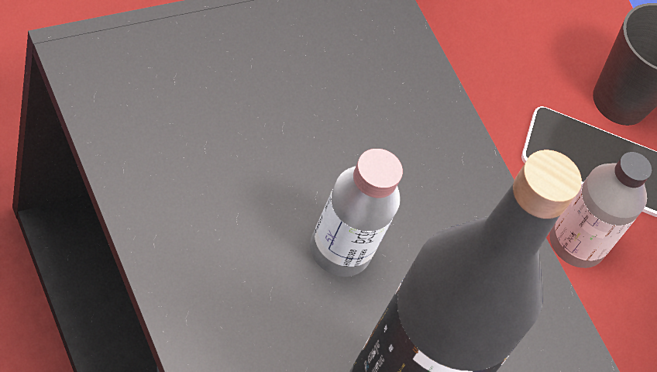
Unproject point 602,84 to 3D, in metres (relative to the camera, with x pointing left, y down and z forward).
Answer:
(-0.281, -0.105, 1.452)

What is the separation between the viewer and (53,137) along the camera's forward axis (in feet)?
3.806

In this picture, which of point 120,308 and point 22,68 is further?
point 22,68

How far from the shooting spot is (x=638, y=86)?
55.29 inches

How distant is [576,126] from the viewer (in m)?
1.444

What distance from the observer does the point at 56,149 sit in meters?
1.178

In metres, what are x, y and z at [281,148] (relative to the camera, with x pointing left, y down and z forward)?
(0.035, -0.028, 1.041)

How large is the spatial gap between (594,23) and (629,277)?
31.3 cm

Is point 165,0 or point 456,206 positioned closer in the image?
point 456,206

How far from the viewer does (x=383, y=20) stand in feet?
3.705

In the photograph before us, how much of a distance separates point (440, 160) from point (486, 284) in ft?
1.059

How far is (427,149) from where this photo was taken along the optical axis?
1.072 m

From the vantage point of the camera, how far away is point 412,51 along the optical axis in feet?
3.672

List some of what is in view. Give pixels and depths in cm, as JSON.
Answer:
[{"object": "cup", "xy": [628, 72], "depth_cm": 139.9}]

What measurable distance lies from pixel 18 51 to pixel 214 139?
388 mm

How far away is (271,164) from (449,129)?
0.149 meters

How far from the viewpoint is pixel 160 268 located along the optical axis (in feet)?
3.168

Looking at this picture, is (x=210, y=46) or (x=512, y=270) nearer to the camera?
(x=512, y=270)
